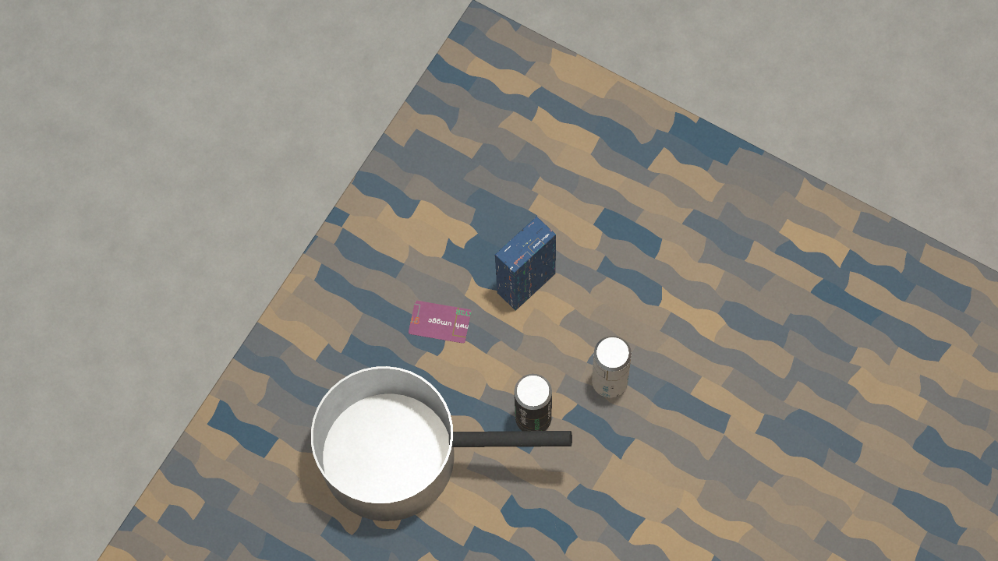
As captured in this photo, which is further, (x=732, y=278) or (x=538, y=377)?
(x=732, y=278)

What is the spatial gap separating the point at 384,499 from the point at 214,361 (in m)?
0.971

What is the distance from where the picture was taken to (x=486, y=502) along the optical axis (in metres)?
2.957

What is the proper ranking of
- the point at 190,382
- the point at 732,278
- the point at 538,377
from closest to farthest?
the point at 538,377 < the point at 732,278 < the point at 190,382

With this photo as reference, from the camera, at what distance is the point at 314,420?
9.467ft

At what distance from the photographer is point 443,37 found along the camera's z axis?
406.8cm

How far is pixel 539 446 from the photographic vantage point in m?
2.852

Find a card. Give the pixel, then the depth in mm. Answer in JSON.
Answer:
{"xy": [440, 322], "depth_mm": 3054}

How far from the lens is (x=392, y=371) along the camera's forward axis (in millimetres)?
2919

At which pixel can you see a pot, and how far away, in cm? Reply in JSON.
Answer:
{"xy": [396, 442], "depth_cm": 298.7}

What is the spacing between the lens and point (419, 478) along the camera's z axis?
9.736ft

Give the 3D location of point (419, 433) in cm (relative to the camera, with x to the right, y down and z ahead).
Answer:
(-11.7, 22.3, 299.1)

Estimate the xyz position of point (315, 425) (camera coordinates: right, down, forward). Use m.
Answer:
(-0.259, 0.205, 2.894)

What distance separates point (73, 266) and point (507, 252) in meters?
1.291

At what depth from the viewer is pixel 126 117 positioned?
13.193 ft

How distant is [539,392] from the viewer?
2.873 m

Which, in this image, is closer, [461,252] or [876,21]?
[461,252]

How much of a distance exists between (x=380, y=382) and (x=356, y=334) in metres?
0.117

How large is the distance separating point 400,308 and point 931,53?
1474 millimetres
